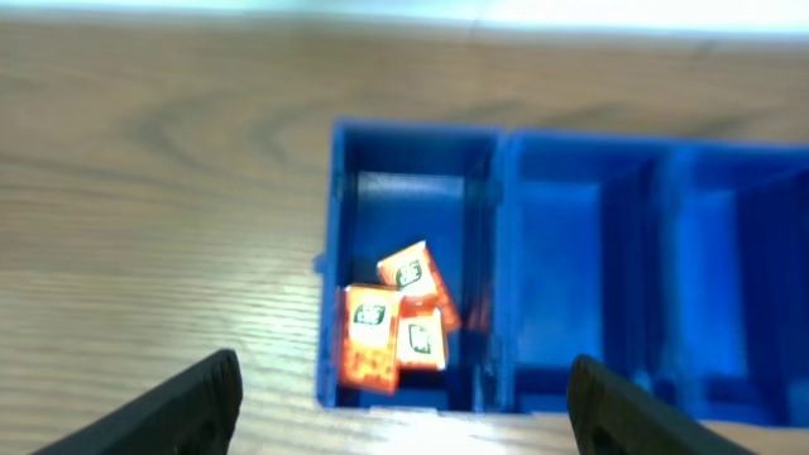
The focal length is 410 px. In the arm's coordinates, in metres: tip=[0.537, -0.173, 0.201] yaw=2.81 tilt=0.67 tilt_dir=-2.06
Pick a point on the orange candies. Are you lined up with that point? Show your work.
Orange candies: pixel (405, 331)
Where the gripper would land if it went straight down: (379, 336)
Error right in the image ≈ 0.016 m
Error up in the image ≈ 0.002 m
Image right, in the arm's axes = (cos(yaw), sin(yaw)) = (cos(2.81), sin(2.81)) = (-0.946, 0.326)
Image up, in the arm's axes = (-sin(yaw), cos(yaw)) = (-0.326, -0.946)
Move = error right × image right + error up × image up = 0.016 × (-0.946, 0.326) + 0.002 × (-0.326, -0.946) = (-0.016, 0.003) m
New position = tip + move = (0.537, -0.173) + (-0.016, 0.003) = (0.521, -0.170) m
Distance to move = √((-0.016)² + 0.003²) = 0.016 m
Lined up (within 0.02 m)? 0.016 < 0.02, so yes
